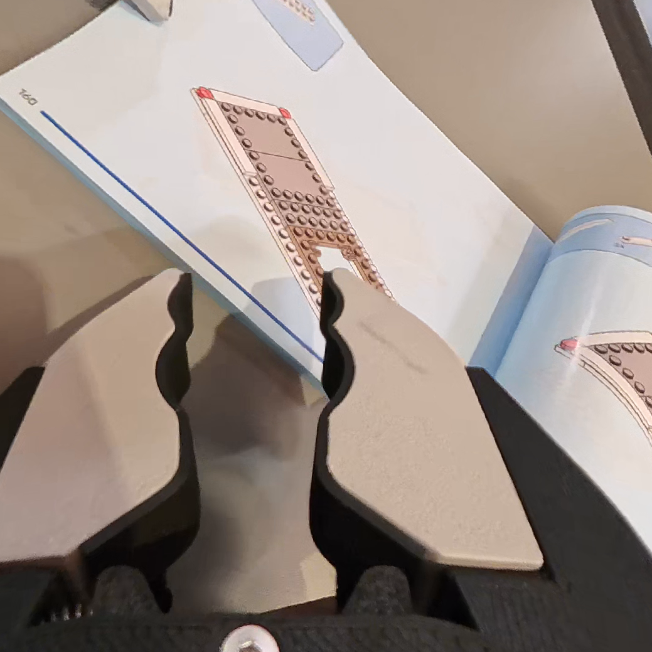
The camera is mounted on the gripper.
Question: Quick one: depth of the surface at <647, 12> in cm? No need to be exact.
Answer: approx. 36 cm

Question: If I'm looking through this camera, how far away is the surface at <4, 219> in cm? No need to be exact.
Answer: approx. 13 cm

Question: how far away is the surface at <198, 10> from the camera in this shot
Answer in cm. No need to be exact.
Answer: approx. 17 cm

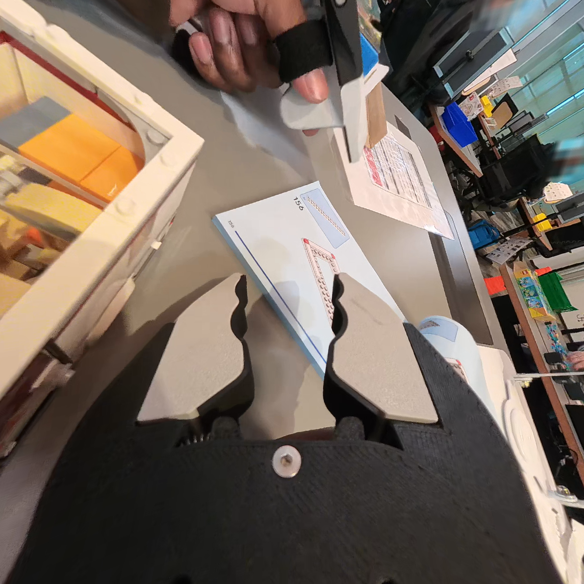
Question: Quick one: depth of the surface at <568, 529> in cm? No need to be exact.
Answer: approx. 31 cm

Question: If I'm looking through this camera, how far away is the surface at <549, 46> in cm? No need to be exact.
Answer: approx. 410 cm

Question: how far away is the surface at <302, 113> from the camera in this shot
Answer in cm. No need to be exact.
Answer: approx. 18 cm

